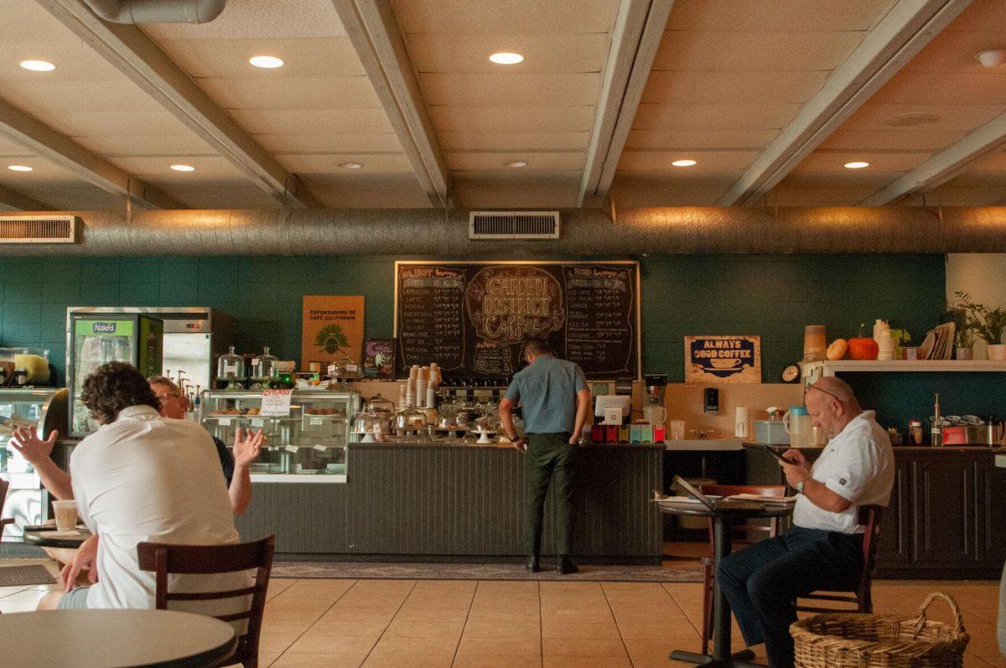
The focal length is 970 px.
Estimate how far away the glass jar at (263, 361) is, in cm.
852.3
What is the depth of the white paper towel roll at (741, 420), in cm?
862.5
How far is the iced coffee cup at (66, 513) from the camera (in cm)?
375.0
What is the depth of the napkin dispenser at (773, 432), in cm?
807.8
